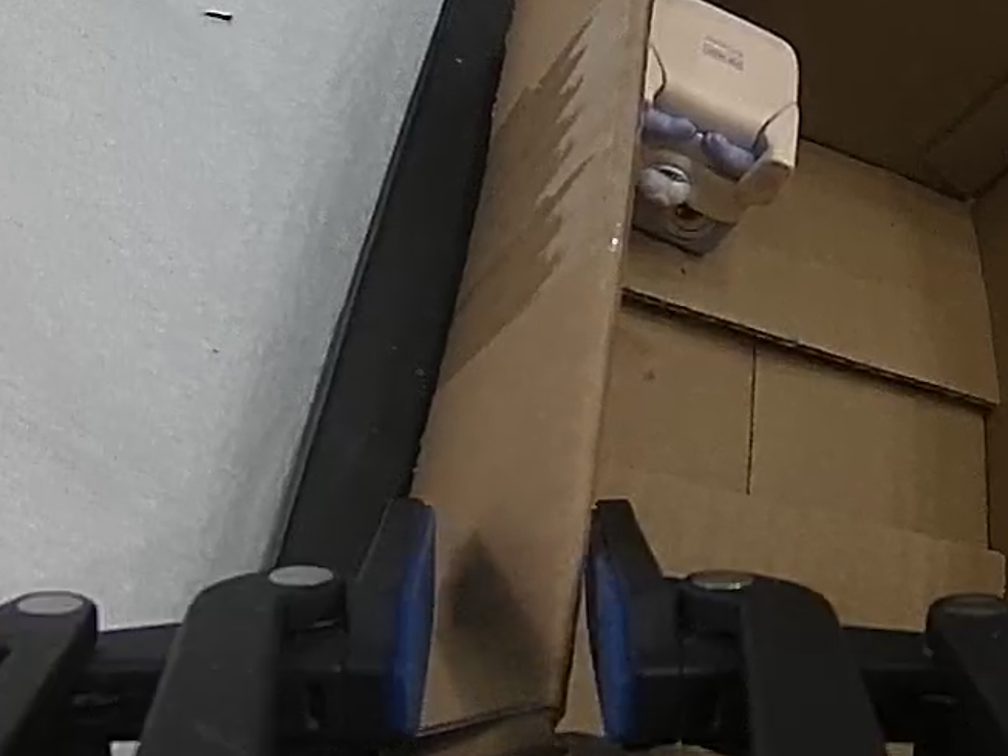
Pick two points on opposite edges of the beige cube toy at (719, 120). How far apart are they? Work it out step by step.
True span ≈ 5.3 cm
Endpoints: (708, 247), (729, 13)
Span in pixels = √((729 − 708)² + (247 − 13)²) = 235 px
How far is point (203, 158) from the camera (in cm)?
24.6
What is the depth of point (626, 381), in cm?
24.8
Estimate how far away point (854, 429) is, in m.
0.26
